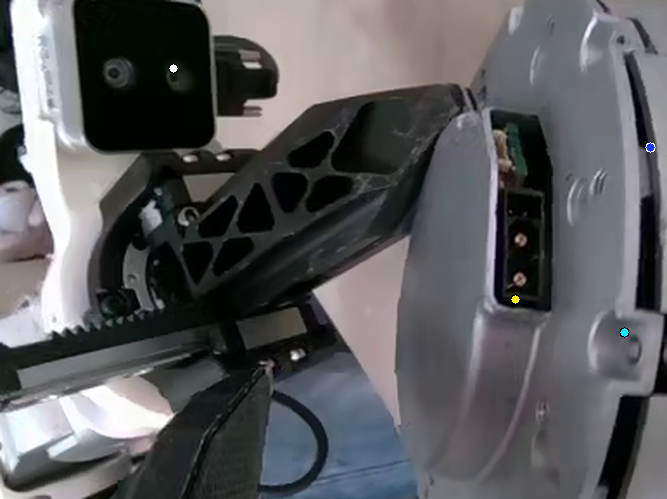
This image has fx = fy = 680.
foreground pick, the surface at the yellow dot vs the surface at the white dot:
the surface at the yellow dot
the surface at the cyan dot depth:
2.5 inches
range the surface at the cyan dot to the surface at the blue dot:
0.7 inches
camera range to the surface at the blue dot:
2.6 inches
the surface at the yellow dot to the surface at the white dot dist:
5.0 inches
